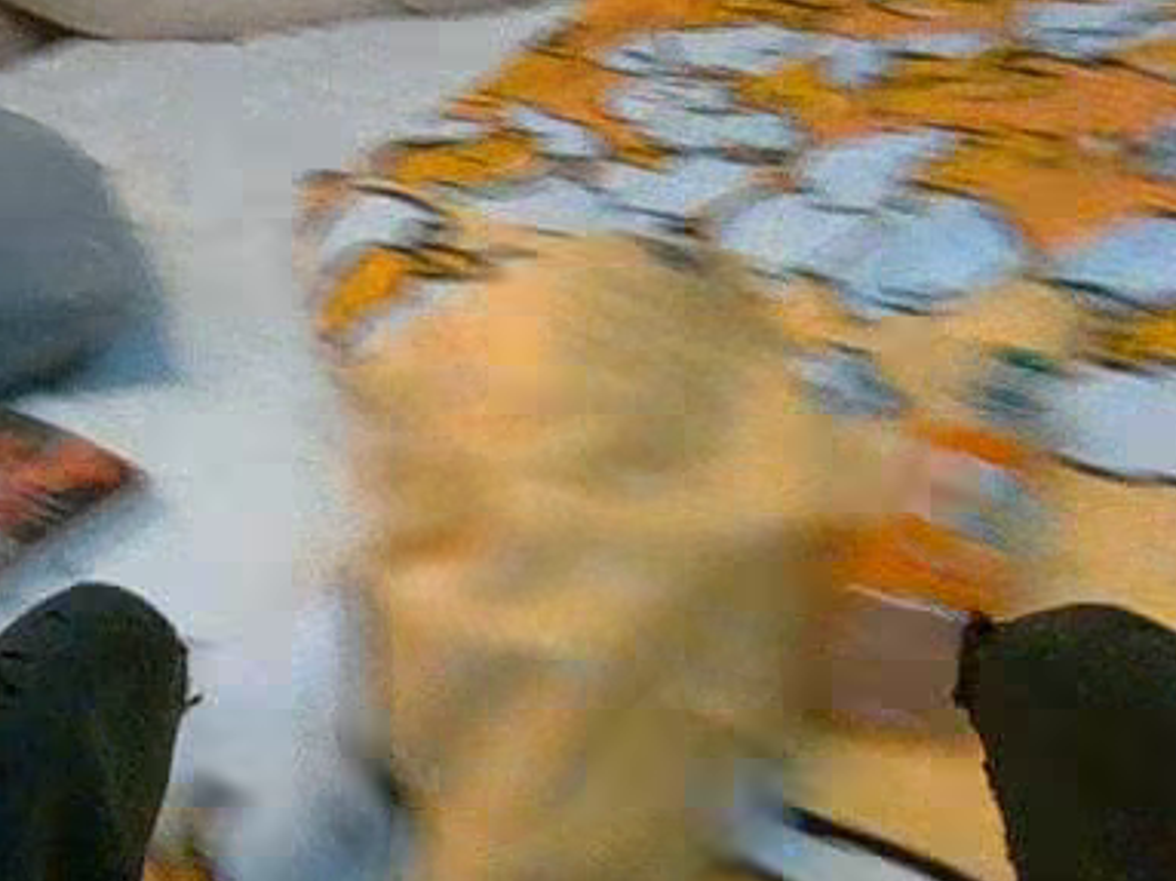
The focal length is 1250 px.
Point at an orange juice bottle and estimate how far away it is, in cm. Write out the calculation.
Position in the image: (941, 560)
Opposite edges: (886, 513), (1019, 575)
Apparent size = √((1019 - 886)² + (575 - 513)²) = 147 px
Physical size ≈ 3.7 cm
Distance from the camera = focal length × physical size / apparent size = 1250 × 3.7 / 147 = 31.5 cm
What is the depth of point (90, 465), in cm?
51.2
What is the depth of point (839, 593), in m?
0.313
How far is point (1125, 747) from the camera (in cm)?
8.3
